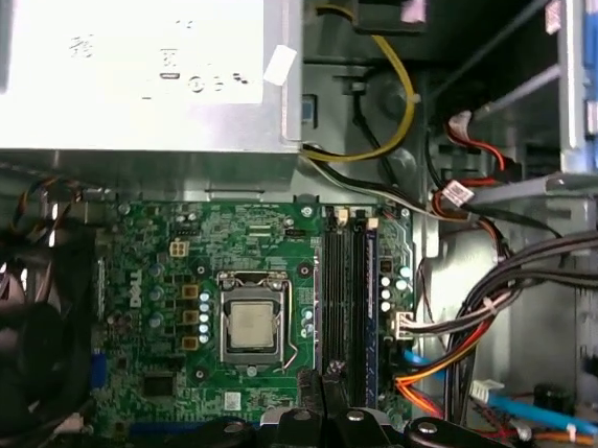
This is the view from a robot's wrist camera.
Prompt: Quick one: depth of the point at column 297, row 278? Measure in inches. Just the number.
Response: 12.0

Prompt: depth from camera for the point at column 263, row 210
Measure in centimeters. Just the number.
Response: 30.3

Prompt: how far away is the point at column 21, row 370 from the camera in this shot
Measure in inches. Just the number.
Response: 7.2

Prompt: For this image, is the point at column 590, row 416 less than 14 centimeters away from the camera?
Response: no

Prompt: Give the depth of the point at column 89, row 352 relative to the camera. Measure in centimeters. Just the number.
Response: 24.3

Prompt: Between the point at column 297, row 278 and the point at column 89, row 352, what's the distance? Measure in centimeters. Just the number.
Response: 14.2

